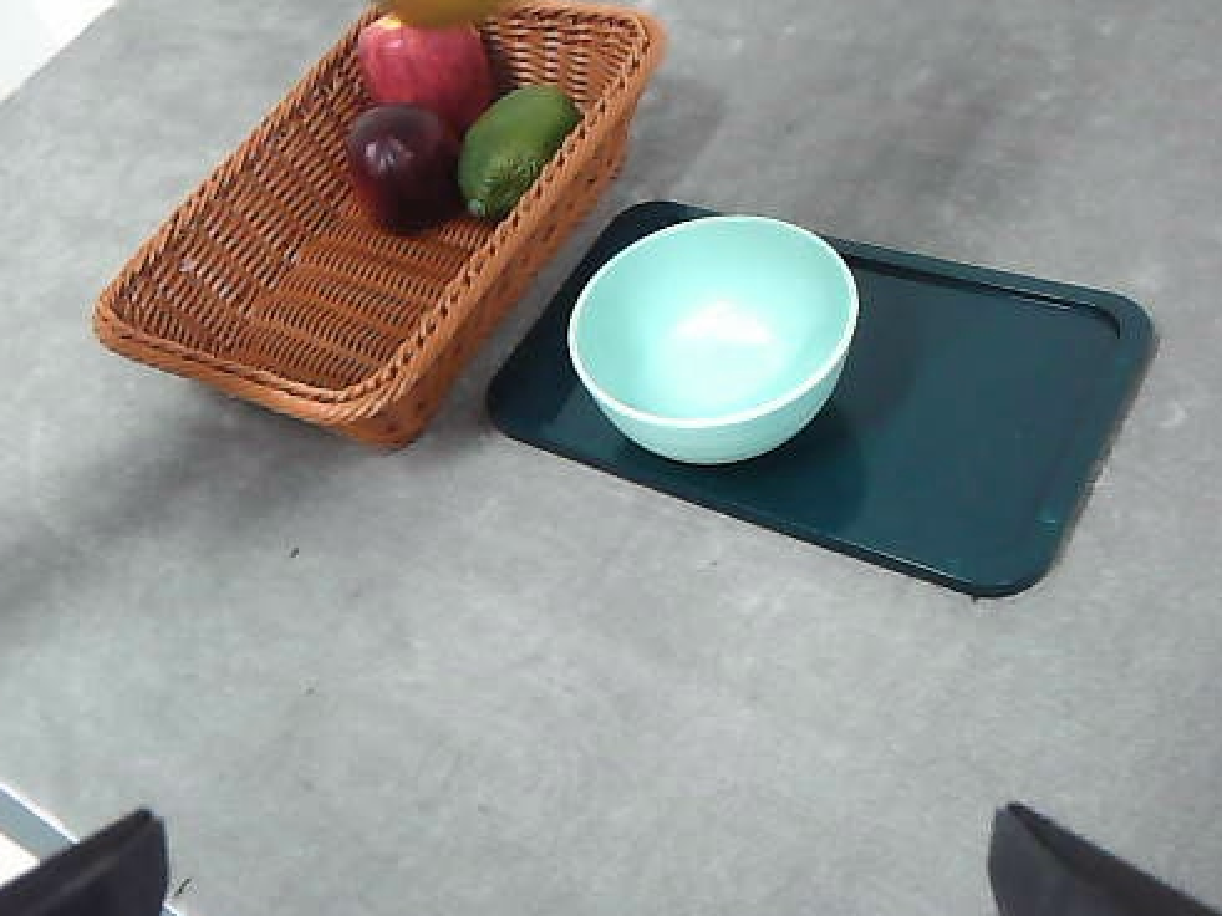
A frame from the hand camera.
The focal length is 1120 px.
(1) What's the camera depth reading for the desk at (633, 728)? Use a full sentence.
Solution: The desk has a depth from the camera of 17.1 inches.
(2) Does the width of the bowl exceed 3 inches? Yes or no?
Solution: yes
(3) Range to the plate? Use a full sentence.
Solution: The distance from the camera to the plate is 18.3 inches.
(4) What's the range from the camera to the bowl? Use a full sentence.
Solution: From the viewpoint of this photo, the bowl is 20.2 inches away.
